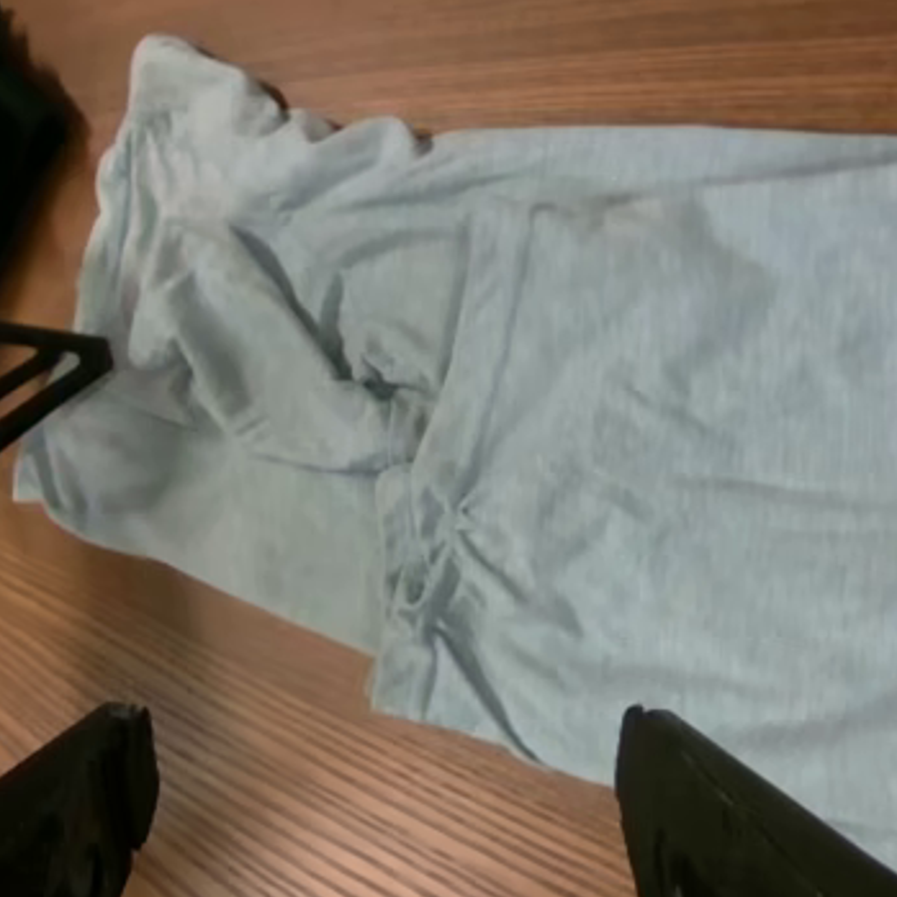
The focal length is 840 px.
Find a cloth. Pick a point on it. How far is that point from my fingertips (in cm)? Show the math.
Where the fingertips would meet: at (383, 745), depth ≈ 9.5 cm
Cloth: at (669, 417), depth ≈ 28.6 cm
Ahead = object depth - fingertip depth = 28.6 - 9.5 = 19.1 cm
Right of the fingertips ≈ 9.8 cm
Down from the fingertips ≈ -4.2 cm
Distance = sqrt(ahead^2 + right^2 + down^2) = sqrt(19.1^2 + 9.8^2 + (-4.2)^2) = 21.9 cm
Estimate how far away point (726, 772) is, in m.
0.074
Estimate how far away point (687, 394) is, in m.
0.283
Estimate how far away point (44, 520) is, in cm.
46.2
